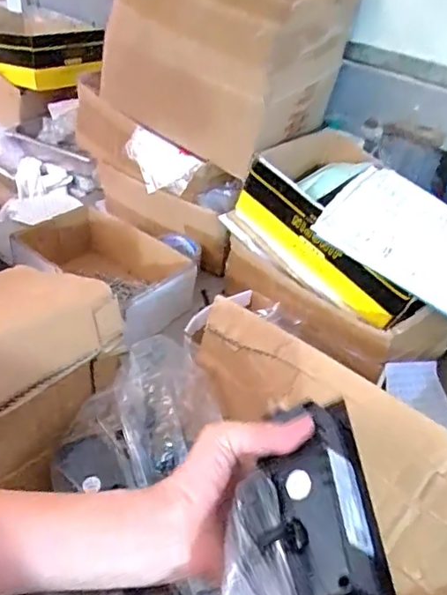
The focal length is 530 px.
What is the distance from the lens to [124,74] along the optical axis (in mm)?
859

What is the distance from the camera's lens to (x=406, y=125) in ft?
3.023

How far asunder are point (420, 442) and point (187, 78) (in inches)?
24.00

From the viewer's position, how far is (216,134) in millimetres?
842

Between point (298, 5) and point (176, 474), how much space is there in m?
0.622

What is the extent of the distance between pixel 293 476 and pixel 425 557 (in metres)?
0.250

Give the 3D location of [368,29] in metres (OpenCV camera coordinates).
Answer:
(0.248, -0.458, 0.970)

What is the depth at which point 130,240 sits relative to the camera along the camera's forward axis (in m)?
0.932

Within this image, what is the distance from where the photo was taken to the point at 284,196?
803 mm

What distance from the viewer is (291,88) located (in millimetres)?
809

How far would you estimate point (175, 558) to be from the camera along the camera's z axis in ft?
1.027

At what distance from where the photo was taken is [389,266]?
0.706 m

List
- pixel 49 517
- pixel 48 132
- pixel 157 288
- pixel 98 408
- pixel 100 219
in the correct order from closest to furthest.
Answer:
pixel 49 517
pixel 98 408
pixel 157 288
pixel 100 219
pixel 48 132

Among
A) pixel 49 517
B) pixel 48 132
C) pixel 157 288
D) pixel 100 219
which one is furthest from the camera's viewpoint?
pixel 48 132

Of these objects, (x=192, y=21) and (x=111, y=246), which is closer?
(x=192, y=21)

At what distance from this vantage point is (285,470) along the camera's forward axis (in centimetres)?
34.2

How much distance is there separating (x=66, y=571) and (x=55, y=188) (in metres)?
0.979

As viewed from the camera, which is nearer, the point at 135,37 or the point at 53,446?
the point at 53,446

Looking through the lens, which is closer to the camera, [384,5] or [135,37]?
[135,37]

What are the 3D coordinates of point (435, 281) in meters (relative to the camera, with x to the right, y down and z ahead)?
(0.268, -0.019, 0.704)

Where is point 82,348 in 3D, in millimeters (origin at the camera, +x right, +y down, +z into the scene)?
(-139, 51, 516)

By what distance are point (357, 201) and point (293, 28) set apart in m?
0.239

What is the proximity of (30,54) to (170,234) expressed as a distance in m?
0.602
